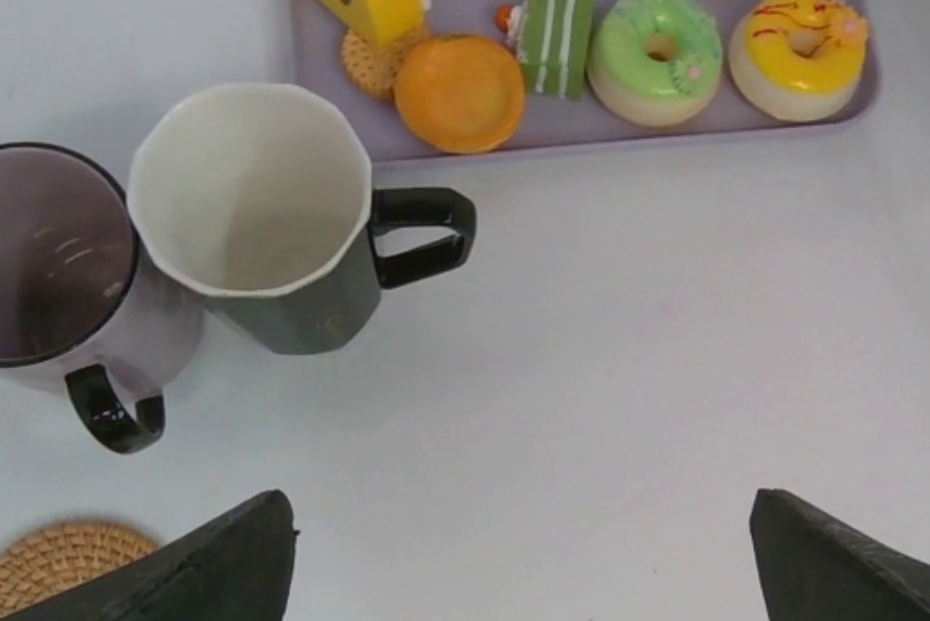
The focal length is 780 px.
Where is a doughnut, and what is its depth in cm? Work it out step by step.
Pixel: (654, 68)
Edge pixels: (590, 58), (721, 58)
Span in pixels = 721 - 590 = 131 px
True span ~ 6.6 cm
Depth = focal length * true span / span in pixels = 780 * 6.6 / 131 = 39.3 cm
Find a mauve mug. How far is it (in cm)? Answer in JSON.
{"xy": [37, 295], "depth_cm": 35.8}
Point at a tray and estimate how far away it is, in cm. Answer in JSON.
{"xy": [568, 126], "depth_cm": 40.4}
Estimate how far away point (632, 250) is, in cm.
39.5
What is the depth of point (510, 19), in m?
0.393
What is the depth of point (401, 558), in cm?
35.8
